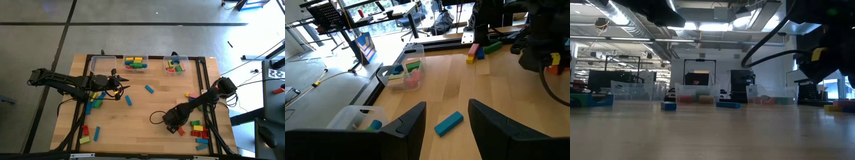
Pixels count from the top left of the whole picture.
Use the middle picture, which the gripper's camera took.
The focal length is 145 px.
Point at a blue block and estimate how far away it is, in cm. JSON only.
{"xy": [448, 123], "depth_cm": 35.3}
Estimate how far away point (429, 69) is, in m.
0.58
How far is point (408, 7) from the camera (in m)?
2.08
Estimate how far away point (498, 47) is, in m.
0.56
